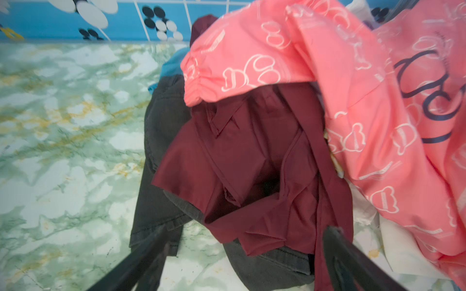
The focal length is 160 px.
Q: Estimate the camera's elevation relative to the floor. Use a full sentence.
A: The camera is 0.306 m above the floor.
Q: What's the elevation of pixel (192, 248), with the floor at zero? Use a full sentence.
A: Measured up from the floor, pixel (192, 248) is at 0.000 m.
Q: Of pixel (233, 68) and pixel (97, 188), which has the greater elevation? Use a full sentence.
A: Of pixel (233, 68) and pixel (97, 188), pixel (233, 68) is higher.
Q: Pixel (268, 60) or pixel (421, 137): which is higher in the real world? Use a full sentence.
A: Of pixel (268, 60) and pixel (421, 137), pixel (268, 60) is higher.
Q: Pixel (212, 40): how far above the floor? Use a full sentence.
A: Pixel (212, 40) is 0.161 m above the floor.
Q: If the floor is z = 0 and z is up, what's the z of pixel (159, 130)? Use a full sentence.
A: Pixel (159, 130) is 0.071 m above the floor.
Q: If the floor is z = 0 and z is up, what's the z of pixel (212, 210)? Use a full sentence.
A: Pixel (212, 210) is 0.112 m above the floor.
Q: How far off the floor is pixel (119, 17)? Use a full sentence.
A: Pixel (119, 17) is 0.023 m above the floor.
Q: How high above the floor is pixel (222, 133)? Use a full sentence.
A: Pixel (222, 133) is 0.119 m above the floor.
